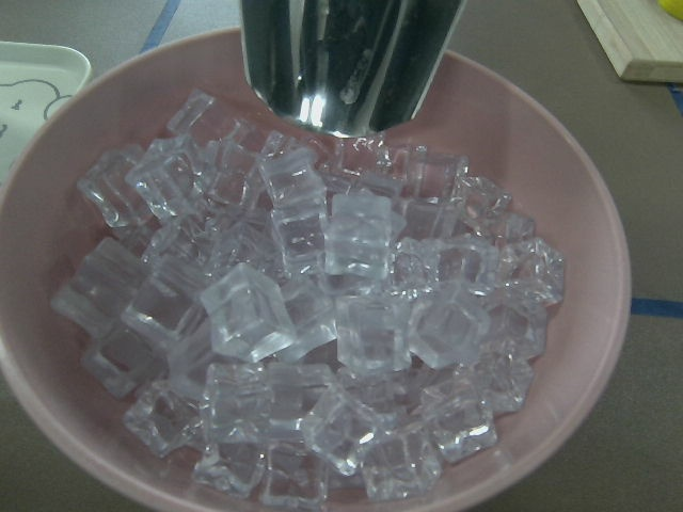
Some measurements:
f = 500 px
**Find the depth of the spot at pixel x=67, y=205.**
179 mm

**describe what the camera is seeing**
A pink bowl full of clear ice-like cubes sits on a grey surface with a shiny metal tool above it, and parts of a white tray and a wooden board show at the edges.

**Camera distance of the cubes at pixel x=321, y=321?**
175 mm

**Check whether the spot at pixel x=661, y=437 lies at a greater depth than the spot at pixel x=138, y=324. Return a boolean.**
true

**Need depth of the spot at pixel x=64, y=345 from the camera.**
156 mm

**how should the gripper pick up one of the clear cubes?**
Grip opposite flat sides, gently but firmly.

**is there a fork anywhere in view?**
No, no fork visible.

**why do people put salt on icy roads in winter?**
Salt lowers the freezing point of water, so the ice melts.

